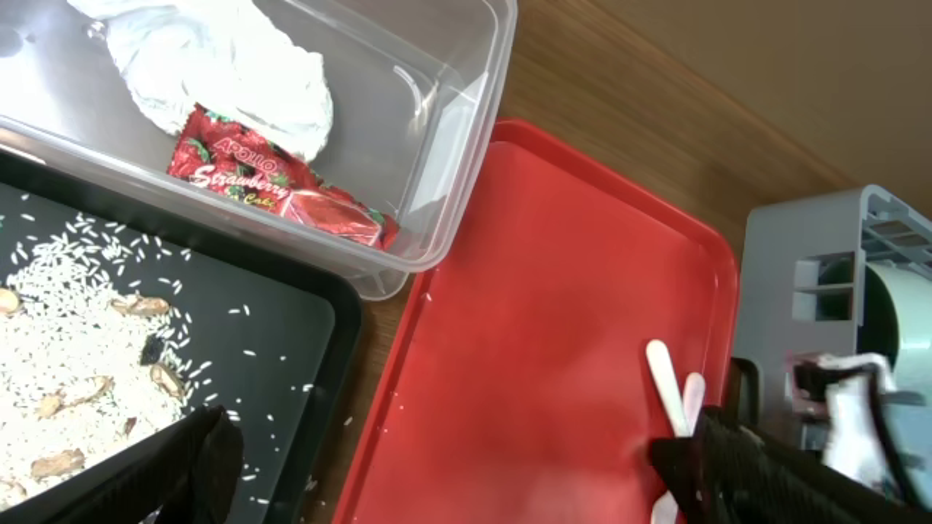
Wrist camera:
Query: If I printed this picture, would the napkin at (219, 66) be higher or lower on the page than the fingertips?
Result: Higher.
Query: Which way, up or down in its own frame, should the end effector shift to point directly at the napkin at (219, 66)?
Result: Up.
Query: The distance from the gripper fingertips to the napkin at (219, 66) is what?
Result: Roughly 26.6 cm.
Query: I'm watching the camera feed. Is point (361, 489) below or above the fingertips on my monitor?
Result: Below.
